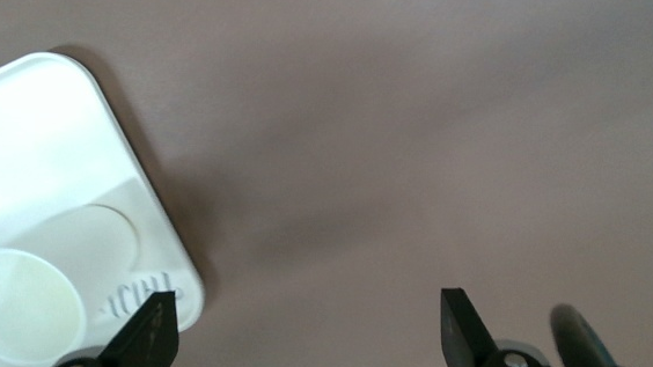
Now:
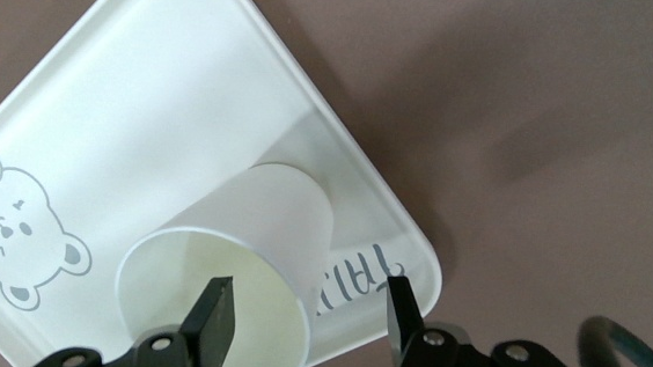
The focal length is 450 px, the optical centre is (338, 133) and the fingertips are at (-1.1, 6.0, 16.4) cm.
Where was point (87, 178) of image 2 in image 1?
out of view
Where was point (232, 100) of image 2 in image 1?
[80, 158]
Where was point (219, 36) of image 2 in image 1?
[78, 116]
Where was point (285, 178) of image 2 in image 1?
[105, 221]
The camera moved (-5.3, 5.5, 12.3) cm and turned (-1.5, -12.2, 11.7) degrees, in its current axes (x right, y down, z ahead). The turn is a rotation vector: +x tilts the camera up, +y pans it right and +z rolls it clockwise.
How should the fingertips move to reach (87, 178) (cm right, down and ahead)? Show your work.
Same point in image 1: out of view, so can't triangulate
Depth by eye: about 25.9 cm
Right of the camera: about -14.6 cm
Down from the camera: about 2.6 cm
Offset = (right, down, depth) - fingertips = (-14.6, 2.6, 25.9) - (-1.1, 6.0, 16.4) = (-13.5, -3.4, 9.5) cm
Is that point where the fingertips would close? no
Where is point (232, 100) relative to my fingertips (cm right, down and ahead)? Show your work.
Same point in image 1: (80, 158)
Lens distortion: small
Corrected for the turn = (80, 158) rotated by (1.5, 12.2, -11.7) degrees = (203, 182)
Parallax in y = 182 - 100 = 82 px
Pixels from centre = 182 - 133 = 49 px
Depth = (focal length * move down - pixels from centre * move ahead) / parallax = (450 * 5.5 - 49 * 12.3) / 82 = (2475 - 602.7) / 82 = 1872.3 / 82 = 22.8 cm
Right of the camera = (x - centre x) * depth / focal length = (232 - 338) * 22.8 / 450 = -5.4 cm
Down from the camera = (y - centre y) * depth / focal length = (100 - 133) * 22.8 / 450 = -1.7 cm
Offset = (right, down, depth) - fingertips = (-5.4, -1.7, 22.8) - (-1.1, 6.0, 16.4) = (-4.3, -7.7, 6.4) cm
Is that point where the fingertips would close? no
